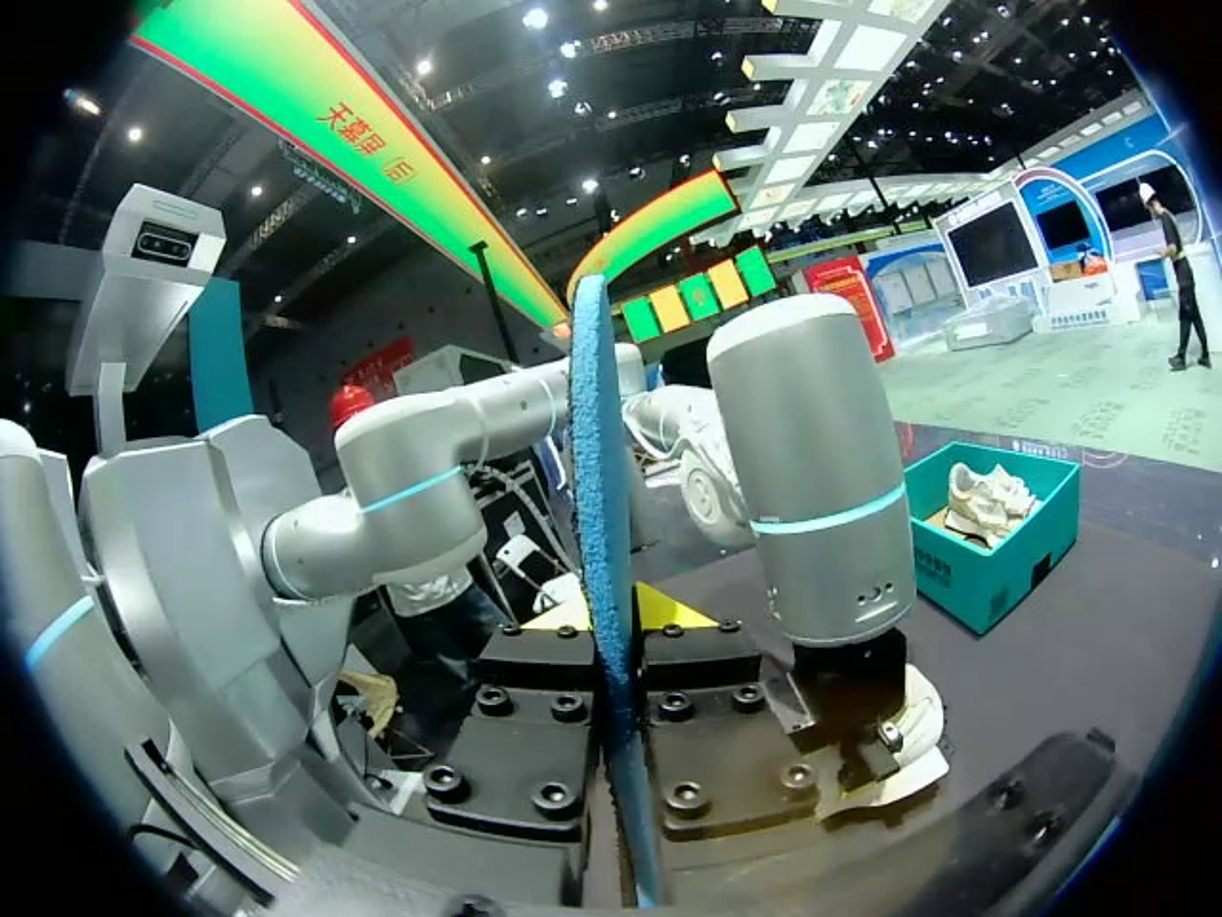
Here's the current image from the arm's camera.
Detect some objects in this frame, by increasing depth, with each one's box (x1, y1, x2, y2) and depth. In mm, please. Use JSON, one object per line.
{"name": "red sign board", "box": [342, 338, 414, 401], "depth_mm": 6467}
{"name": "red sign board", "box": [802, 256, 895, 363], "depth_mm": 6539}

